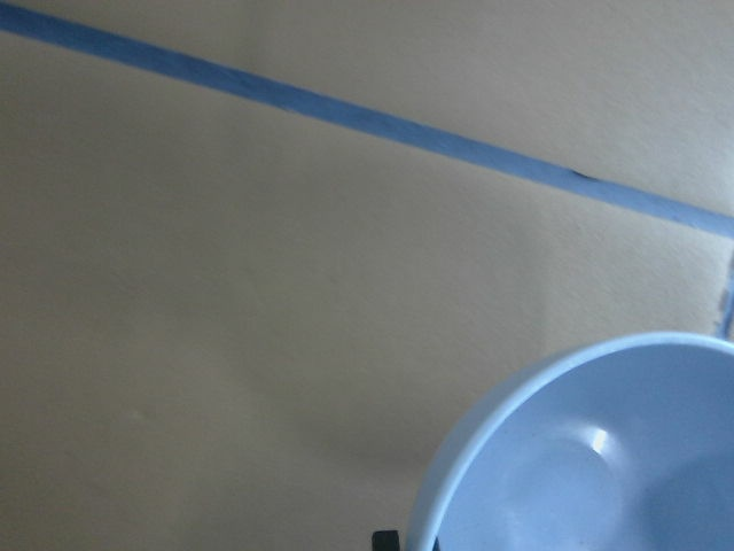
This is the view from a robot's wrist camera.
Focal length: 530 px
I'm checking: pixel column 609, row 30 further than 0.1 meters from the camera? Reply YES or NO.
YES.

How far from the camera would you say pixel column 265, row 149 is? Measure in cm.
It's roughly 20.8 centimeters from the lens.

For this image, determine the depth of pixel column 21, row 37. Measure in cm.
Estimated at 18.7 centimeters.

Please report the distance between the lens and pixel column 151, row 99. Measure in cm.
19.8 centimeters.

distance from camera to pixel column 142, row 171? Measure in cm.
Around 19.9 centimeters.

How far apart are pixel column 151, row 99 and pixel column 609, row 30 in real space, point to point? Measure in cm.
Close to 19.5 centimeters.

